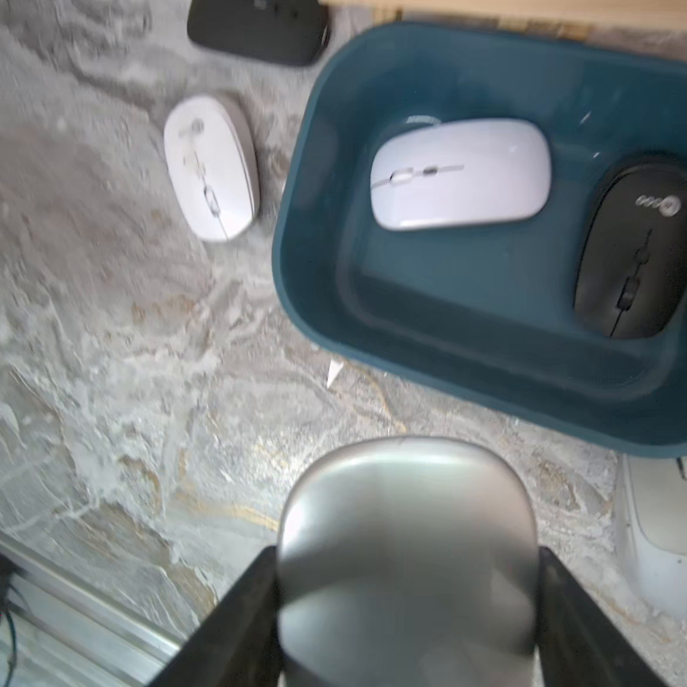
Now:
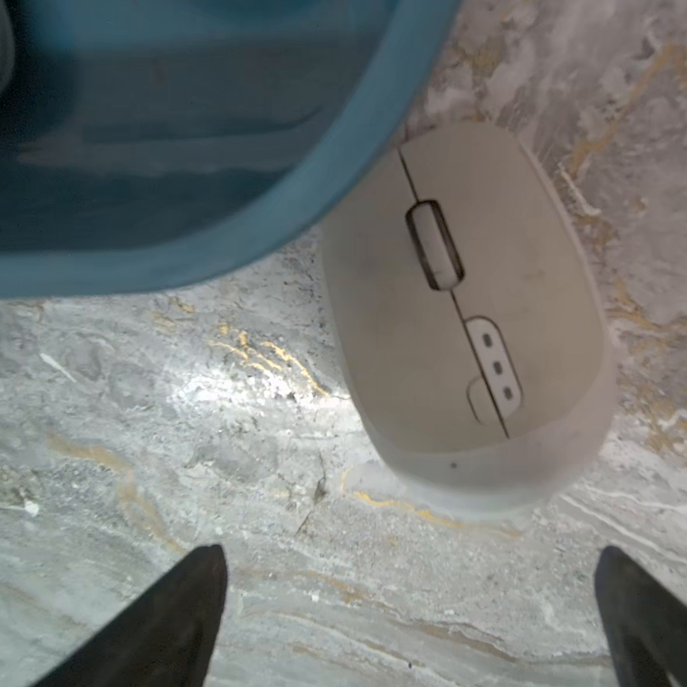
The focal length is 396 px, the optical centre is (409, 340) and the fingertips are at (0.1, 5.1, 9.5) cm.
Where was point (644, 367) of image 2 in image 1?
out of view
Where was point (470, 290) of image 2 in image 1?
out of view
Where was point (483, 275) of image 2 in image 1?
out of view
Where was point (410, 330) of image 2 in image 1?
[669, 494]
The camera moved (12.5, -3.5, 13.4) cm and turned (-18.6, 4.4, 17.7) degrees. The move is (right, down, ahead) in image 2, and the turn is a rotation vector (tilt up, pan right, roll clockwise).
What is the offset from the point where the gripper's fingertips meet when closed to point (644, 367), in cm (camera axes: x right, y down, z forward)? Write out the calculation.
Same point in image 1: out of view, so can't triangulate
Depth ≈ 12.3 cm
Right of the camera = (x - centre x) * depth / focal length = (644 - 409) * 12.3 / 396 = 7.3 cm
Down from the camera = (y - centre y) * depth / focal length = (367 - 340) * 12.3 / 396 = 0.8 cm
From the fingertips = (right, down, depth) - fingertips = (7.3, 0.8, 12.3) - (0.1, 5.1, 9.5) = (7.2, -4.3, 2.8) cm
Between the fingers? no
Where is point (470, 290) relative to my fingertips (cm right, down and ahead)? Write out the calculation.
Same point in image 1: out of view, so can't triangulate
Depth ≈ 8.9 cm
Right of the camera = (x - centre x) * depth / focal length = (470 - 409) * 8.9 / 396 = 1.4 cm
Down from the camera = (y - centre y) * depth / focal length = (290 - 340) * 8.9 / 396 = -1.1 cm
From the fingertips = (right, down, depth) - fingertips = (1.4, -1.1, 8.9) - (0.1, 5.1, 9.5) = (1.3, -6.2, -0.6) cm
Between the fingers? no
